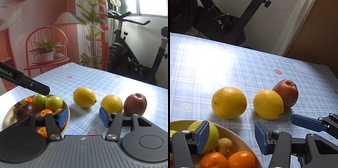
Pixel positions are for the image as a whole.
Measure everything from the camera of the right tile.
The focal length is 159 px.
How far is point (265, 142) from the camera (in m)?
0.097
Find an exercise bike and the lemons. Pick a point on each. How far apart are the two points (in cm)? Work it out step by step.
Exercise bike: pixel (213, 6), depth ~ 70.9 cm
Lemons: pixel (229, 102), depth ~ 23.0 cm
Difference across the image ~ 42.2 cm
Depth difference = 70.9 - 23.0 = 47.9 cm
Distance = sqrt(difference across the image**2 + depth difference**2) = sqrt(42.2**2 + 47.9**2) = 63.8 cm
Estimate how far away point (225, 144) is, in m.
0.195
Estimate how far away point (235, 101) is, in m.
0.233
